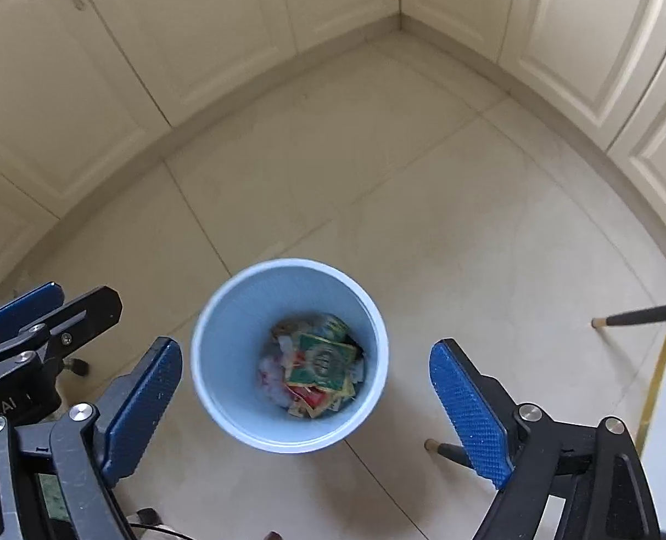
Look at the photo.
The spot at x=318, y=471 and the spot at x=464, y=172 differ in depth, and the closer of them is the spot at x=318, y=471.
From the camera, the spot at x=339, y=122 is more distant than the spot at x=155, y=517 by 33 cm.
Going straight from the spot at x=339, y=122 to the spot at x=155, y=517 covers 112 cm.
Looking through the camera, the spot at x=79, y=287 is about 76 cm away.
